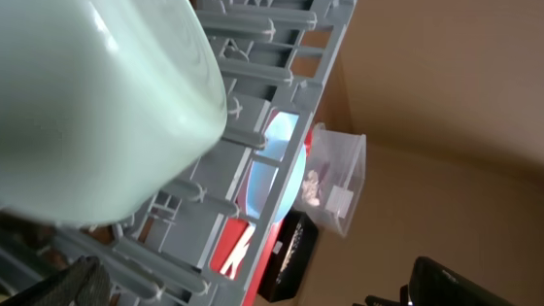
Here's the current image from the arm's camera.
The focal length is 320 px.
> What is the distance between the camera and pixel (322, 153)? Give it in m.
Its depth is about 0.659 m.
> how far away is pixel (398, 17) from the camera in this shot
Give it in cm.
Around 55.2 cm.
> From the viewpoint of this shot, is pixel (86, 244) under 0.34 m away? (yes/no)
Yes
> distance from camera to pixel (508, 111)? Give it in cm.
Maybe 69.2 cm.
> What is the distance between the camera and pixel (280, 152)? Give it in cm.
Approximately 28.1 cm.
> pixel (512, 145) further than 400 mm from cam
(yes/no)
Yes
